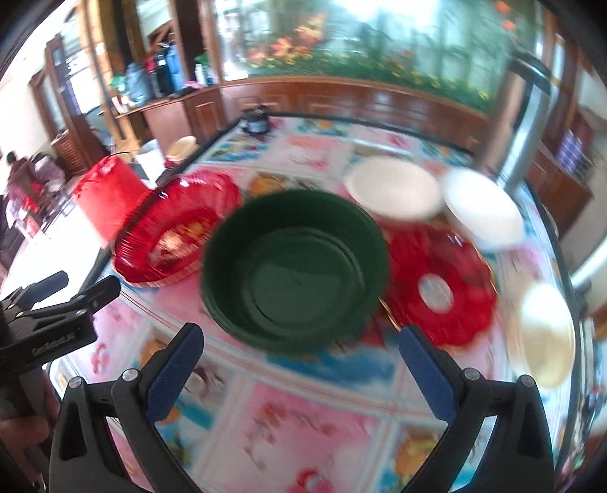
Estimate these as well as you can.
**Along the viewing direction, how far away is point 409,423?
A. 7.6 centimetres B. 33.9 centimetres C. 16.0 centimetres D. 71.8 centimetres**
C

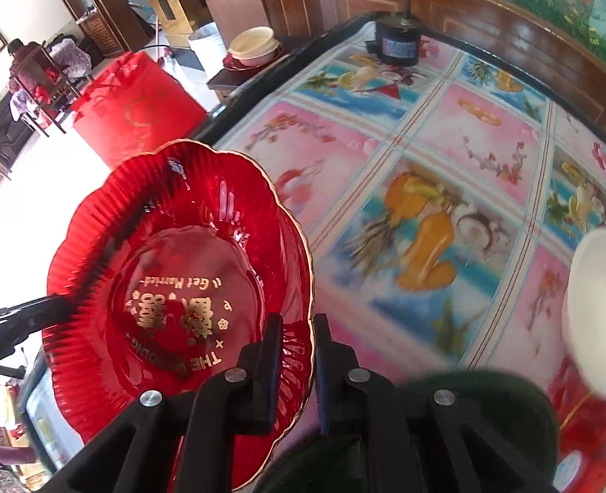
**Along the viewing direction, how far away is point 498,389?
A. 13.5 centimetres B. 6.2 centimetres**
A

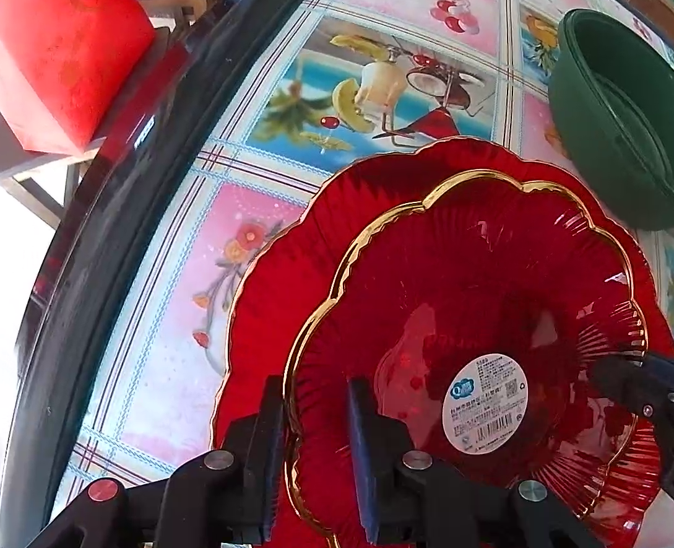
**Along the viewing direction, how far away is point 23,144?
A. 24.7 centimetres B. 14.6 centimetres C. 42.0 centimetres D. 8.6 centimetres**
C

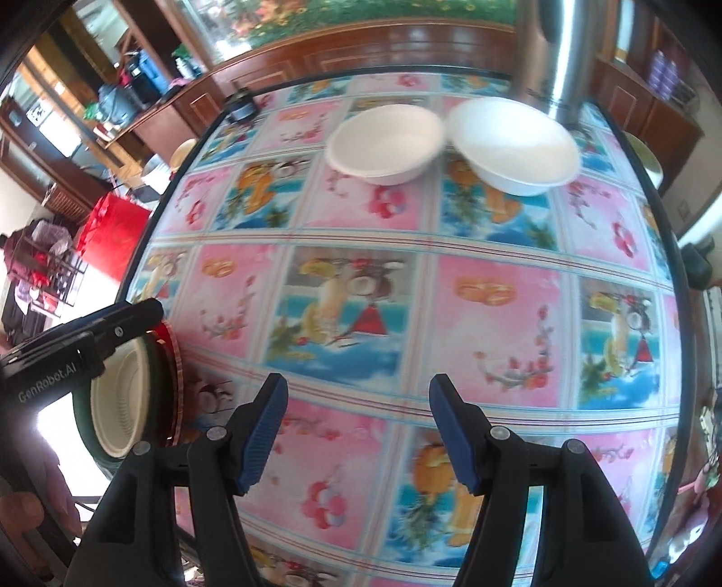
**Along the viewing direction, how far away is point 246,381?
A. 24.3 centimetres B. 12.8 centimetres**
A

